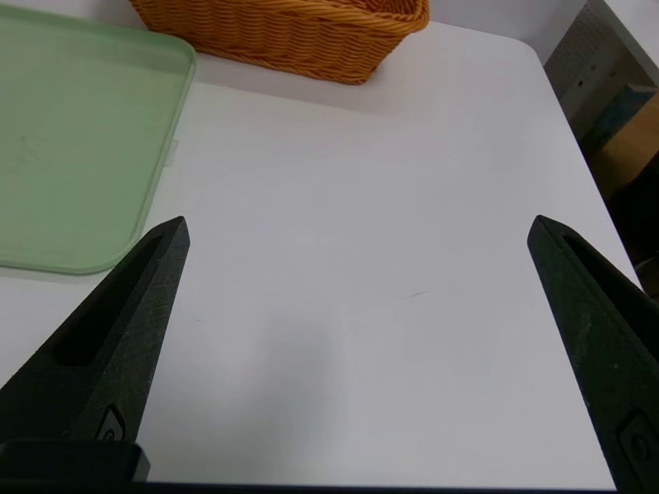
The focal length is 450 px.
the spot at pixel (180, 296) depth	29 centimetres
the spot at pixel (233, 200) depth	34 centimetres
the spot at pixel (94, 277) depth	28 centimetres
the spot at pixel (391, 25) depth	37 centimetres
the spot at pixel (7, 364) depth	24 centimetres
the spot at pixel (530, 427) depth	28 centimetres
